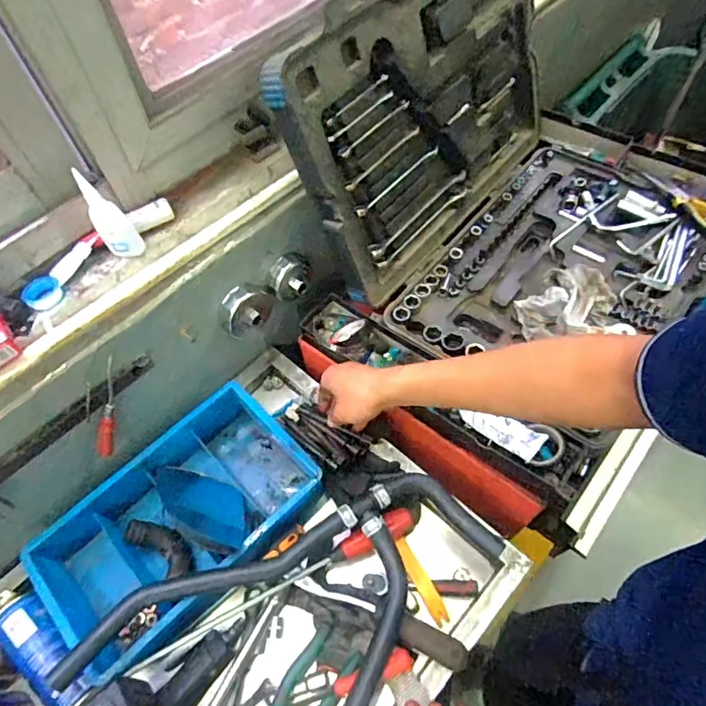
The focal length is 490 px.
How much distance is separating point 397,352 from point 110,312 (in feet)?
1.30

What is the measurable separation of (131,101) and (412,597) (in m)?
0.67

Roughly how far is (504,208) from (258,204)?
45.0cm

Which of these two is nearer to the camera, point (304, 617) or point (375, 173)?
point (304, 617)

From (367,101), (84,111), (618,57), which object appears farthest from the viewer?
(618,57)

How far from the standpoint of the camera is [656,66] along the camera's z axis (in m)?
1.32

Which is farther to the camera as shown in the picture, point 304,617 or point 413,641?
point 304,617

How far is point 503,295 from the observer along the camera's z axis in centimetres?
76.5

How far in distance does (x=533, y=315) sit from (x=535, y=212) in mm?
242

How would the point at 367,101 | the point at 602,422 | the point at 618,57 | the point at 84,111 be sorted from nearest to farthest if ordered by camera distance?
the point at 602,422
the point at 84,111
the point at 367,101
the point at 618,57

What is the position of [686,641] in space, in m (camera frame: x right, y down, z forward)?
(0.264, 0.229, 0.389)

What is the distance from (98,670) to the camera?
0.54 m

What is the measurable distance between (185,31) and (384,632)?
64.77 inches

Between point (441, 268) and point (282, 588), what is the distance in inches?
20.48

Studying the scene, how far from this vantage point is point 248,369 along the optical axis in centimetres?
80.1

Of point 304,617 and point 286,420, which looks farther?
point 286,420

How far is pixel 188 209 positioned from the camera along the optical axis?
0.61 metres

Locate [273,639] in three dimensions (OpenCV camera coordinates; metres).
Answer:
(-0.101, 0.365, 0.608)

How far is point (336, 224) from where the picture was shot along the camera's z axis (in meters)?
0.65

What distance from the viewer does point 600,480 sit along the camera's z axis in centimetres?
71.6

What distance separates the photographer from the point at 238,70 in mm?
607

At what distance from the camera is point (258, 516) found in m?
0.67

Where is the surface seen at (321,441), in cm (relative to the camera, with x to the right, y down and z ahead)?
(-4.5, 12.7, 69.2)
